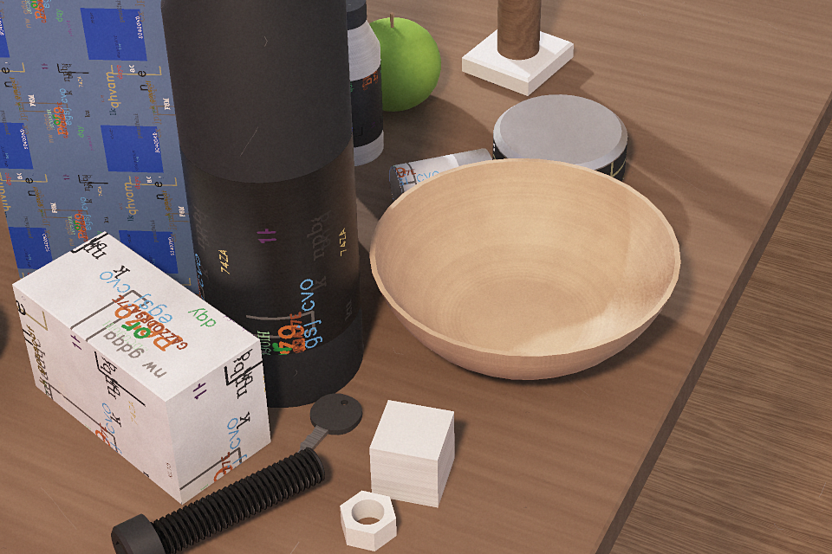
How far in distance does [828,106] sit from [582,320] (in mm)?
289

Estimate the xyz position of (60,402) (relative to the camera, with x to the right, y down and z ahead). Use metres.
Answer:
(-0.195, 0.069, 0.895)

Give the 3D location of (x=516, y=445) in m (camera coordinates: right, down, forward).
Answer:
(0.054, 0.090, 0.870)

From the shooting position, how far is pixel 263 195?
799 millimetres

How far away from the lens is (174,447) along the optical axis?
0.81 meters

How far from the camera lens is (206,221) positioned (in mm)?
825

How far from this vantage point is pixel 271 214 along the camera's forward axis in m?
0.81

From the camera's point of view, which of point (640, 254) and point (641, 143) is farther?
point (641, 143)

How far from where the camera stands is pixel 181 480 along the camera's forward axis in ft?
2.73

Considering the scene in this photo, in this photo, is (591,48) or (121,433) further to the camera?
(591,48)

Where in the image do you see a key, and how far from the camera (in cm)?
[332,418], 88.3 cm

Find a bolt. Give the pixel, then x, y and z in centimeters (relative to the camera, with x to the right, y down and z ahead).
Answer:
[219,507], at (-9.8, 11.5, 81.0)

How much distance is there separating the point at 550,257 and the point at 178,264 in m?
0.22

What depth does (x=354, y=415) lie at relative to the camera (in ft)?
2.90

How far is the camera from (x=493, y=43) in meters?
1.15

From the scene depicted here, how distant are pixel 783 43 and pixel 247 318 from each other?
506 millimetres

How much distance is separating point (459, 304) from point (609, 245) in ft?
0.31

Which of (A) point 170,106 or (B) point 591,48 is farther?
(B) point 591,48

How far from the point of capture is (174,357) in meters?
0.81
